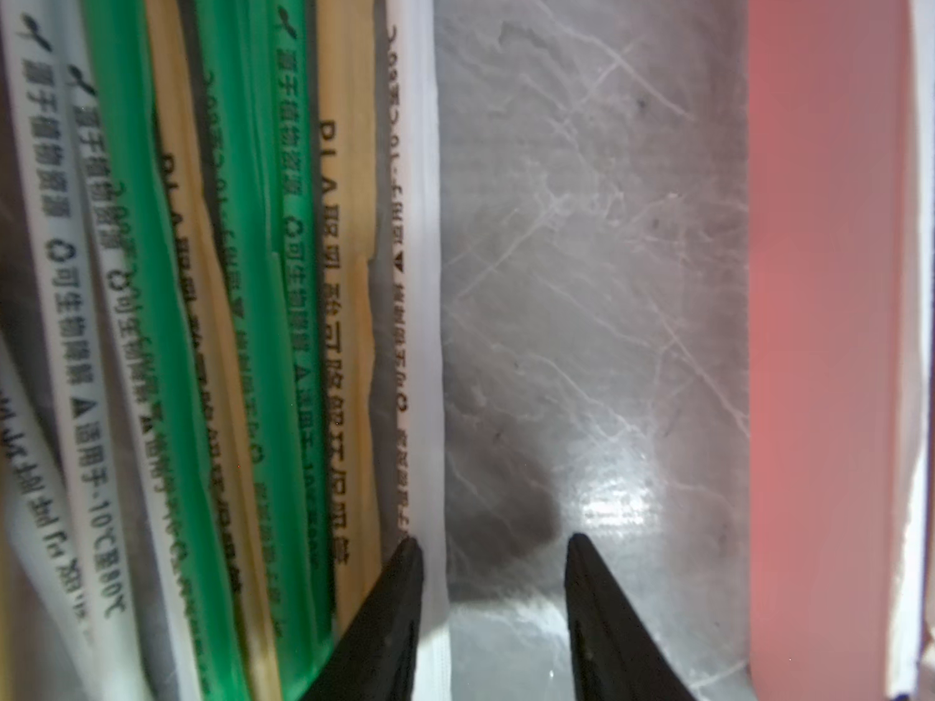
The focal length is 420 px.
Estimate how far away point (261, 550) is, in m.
0.09
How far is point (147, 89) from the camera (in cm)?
8.3
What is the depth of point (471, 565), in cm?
10.4
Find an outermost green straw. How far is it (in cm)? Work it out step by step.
Position in the image: (251, 248)
Endpoints: (236, 328), (286, 322)
Apparent size = √((286 − 236)² + (328 − 322)²) = 50 px
Actual size ≈ 1.0 cm
Distance from the camera = focal length × actual size ÷ apparent size = 420 × 1.0 ÷ 50 = 8.4 cm
